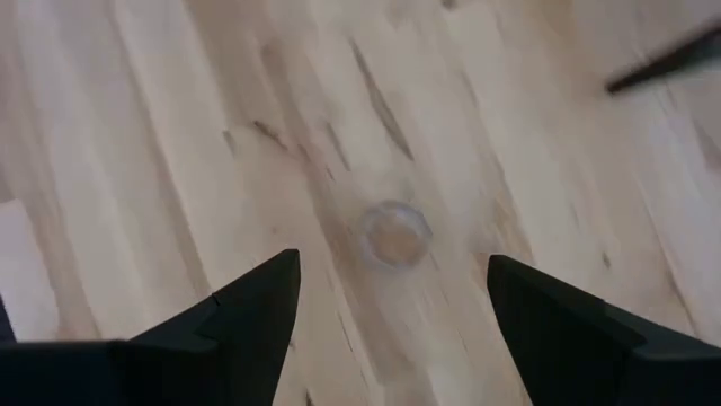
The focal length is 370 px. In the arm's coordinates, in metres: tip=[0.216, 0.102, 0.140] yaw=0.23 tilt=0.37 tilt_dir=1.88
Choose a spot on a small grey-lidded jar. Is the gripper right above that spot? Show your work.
Small grey-lidded jar: at (393, 235)
Where the gripper would land: (383, 234)
Error right in the image ≈ 0.007 m
Error up in the image ≈ -0.001 m
Image right, in the arm's axes = (cos(yaw), sin(yaw)) = (cos(0.23), sin(0.23)) = (0.974, 0.228)
Image up, in the arm's axes = (-sin(yaw), cos(yaw)) = (-0.228, 0.974)
Move = error right × image right + error up × image up = 0.007 × (0.974, 0.228) + (-0.001) × (-0.228, 0.974) = (0.007, 0.001) m
Target = tip + move = (0.216, 0.102) + (0.007, 0.001) = (0.223, 0.103) m
Distance to move = √(0.007² + 0.001²) = 0.007 m
Lined up (within 0.02 m)? 0.007 < 0.02, so yes
